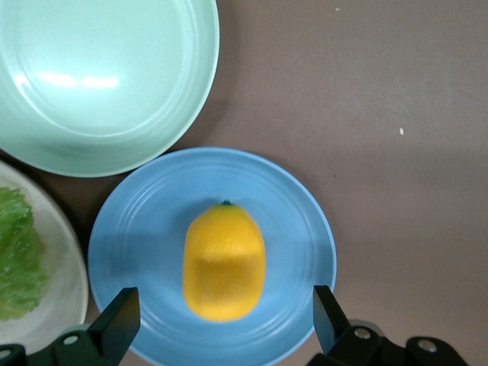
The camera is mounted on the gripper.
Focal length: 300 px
Question: From the wrist camera, does the mint-green plate at pixel (105, 80) show up left or right of the gripper?
Answer: Left

Question: How far to the side of the end effector does the lemon at pixel (224, 262) lie in mm? A rough figure will do.
Answer: 3 mm to the left

Question: How far past the fingertips, in the pointing direction, is the lemon at pixel (224, 262) in mm? A rough figure will do.
Answer: About 31 mm

Question: The mint-green plate at pixel (105, 80) - up or down from the gripper's centerline in the wrist image?
Answer: Up

Question: Estimate how much forward motion is left before the fingertips draw level with the mint-green plate at pixel (105, 80). [mm] A rough figure will do.
Answer: About 71 mm

